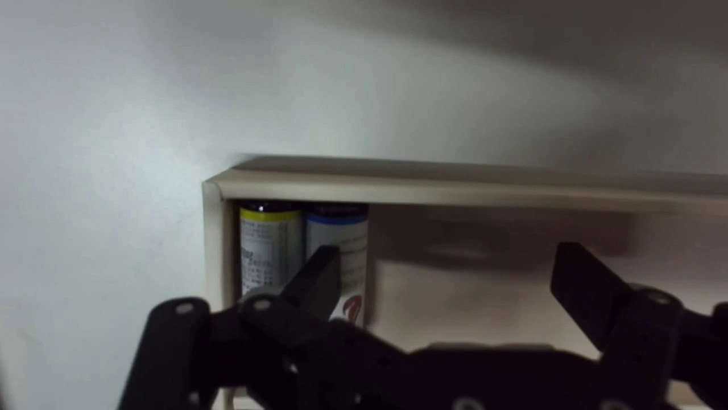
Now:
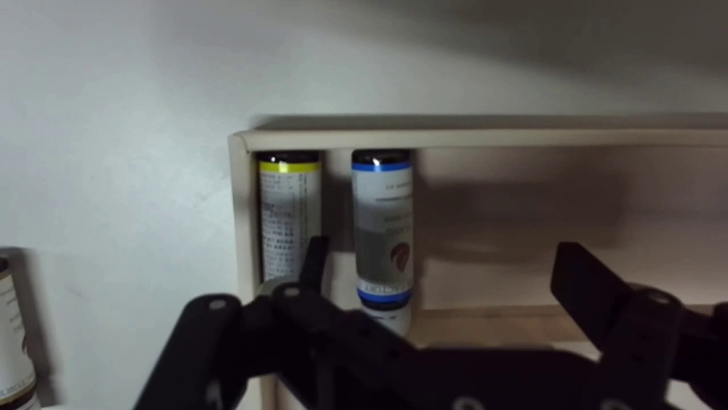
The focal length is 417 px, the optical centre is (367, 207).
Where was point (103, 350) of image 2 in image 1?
[58, 394]
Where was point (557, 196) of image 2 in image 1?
[525, 242]
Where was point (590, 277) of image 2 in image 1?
on the gripper
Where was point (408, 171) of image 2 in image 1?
[364, 224]
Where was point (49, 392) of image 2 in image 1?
out of view
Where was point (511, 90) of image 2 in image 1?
[478, 135]
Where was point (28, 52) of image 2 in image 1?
out of view
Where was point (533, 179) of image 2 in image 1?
[501, 224]
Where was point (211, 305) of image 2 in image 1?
on the gripper
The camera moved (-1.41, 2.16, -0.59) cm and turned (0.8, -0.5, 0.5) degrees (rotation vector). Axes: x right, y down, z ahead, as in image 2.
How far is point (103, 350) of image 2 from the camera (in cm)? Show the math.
Same point in image 1: (58, 394)
Lens distortion: small
Corrected for the turn = (58, 394) rotated by (-0.8, 0.5, -0.5) degrees = (63, 402)
Disparity in y = 402 - 350 = 52 px
Pixels from centre = 402 - 207 = 195 px
Depth = (focal length * move down - pixels from centre * move ahead) / disparity = (417 * 2.16 - 195 * (-0.59)) / 52 = (900.72 - (-115.05)) / 52 = 1015.77 / 52 = 19.5 cm
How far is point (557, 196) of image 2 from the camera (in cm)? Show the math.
Same point in image 1: (525, 242)
Lens distortion: small
Corrected for the turn = (525, 242) rotated by (-0.8, 0.5, -0.5) degrees = (530, 247)
Disparity in y = 247 - 196 = 51 px
Pixels from centre = 247 - 207 = 40 px
Depth = (focal length * move down - pixels from centre * move ahead) / disparity = (417 * 2.16 - 40 * (-0.59)) / 51 = (900.72 - (-23.6)) / 51 = 924.32 / 51 = 18.1 cm
